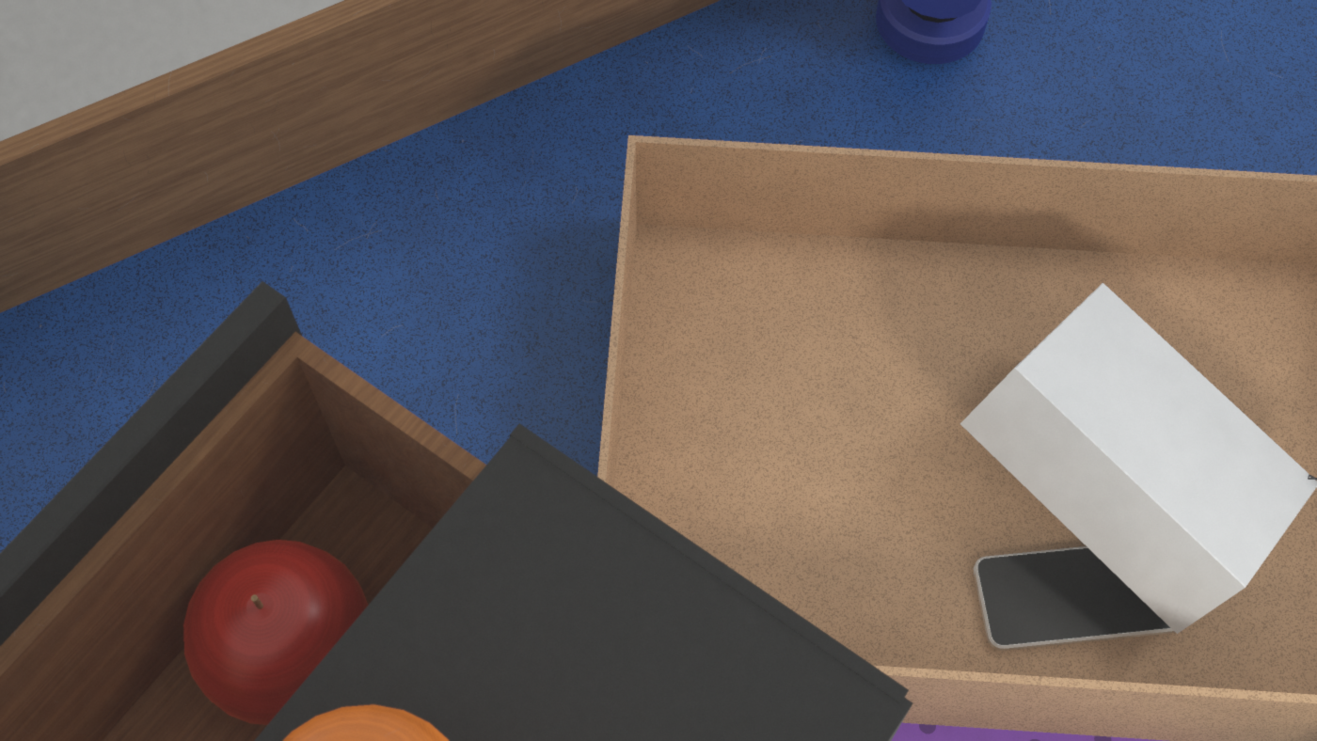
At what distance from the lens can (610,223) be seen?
129.6 cm

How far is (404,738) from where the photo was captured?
1.525 feet

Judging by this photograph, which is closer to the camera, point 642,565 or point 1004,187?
point 642,565

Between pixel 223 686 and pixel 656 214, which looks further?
pixel 656 214

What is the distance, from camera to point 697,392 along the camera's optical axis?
122.6 centimetres

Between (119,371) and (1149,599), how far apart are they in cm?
78.7

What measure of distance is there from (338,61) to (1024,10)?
60.1cm

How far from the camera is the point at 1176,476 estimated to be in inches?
42.20

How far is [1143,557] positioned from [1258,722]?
129 millimetres

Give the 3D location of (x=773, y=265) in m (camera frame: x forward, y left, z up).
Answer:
(1.276, -0.093, 0.084)

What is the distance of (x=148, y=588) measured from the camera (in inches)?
24.44

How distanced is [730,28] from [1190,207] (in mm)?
421

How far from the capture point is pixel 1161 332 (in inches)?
49.27

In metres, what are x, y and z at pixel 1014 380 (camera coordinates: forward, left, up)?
(1.079, -0.242, -0.007)

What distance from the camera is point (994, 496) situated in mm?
1189

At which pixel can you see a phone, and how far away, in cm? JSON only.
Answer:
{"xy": [1057, 600], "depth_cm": 114.5}

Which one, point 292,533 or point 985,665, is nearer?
point 292,533

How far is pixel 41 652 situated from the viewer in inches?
22.75
